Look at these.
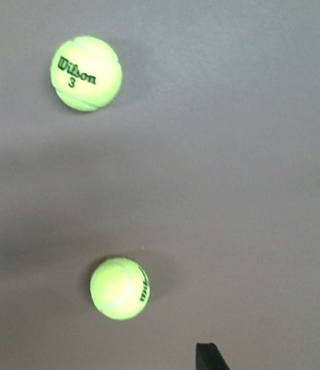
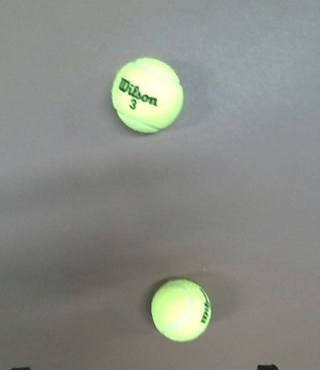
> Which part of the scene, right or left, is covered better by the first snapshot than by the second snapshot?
right
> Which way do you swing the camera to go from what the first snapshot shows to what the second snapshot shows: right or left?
left
